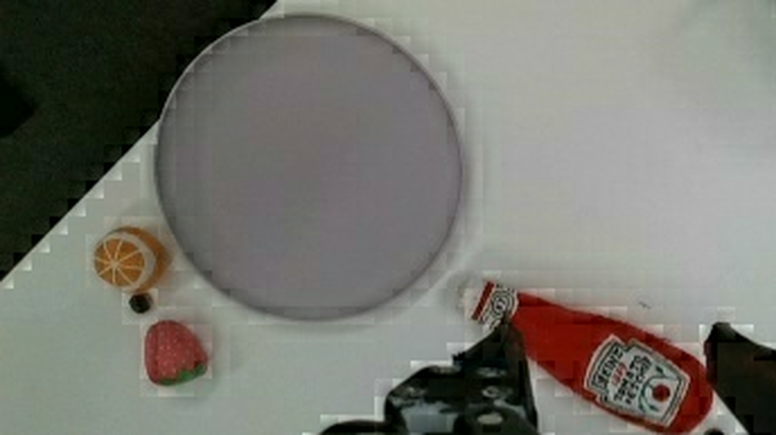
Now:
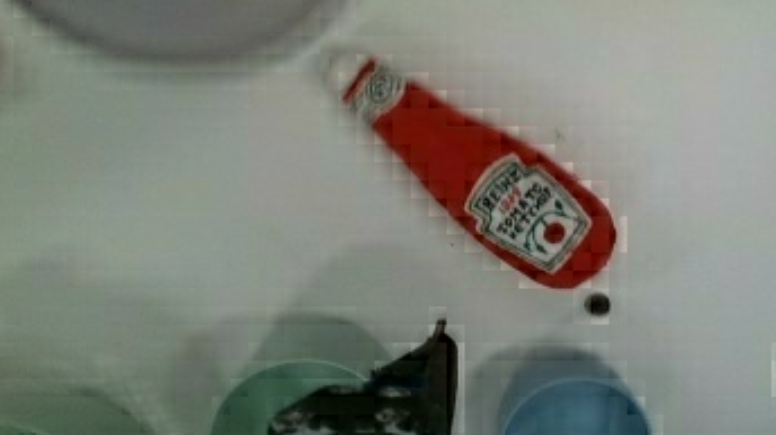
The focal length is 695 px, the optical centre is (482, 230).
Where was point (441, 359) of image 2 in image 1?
on the gripper
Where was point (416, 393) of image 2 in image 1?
on the gripper
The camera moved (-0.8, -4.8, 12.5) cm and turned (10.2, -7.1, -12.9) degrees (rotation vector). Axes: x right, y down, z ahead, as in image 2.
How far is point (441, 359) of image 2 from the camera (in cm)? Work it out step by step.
Same point in image 1: it moves with the camera, so can't triangulate
Depth by eye ≈ 13.8 cm
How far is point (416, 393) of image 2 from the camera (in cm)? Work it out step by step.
Same point in image 1: it moves with the camera, so can't triangulate
Depth by eye ≈ 12.2 cm
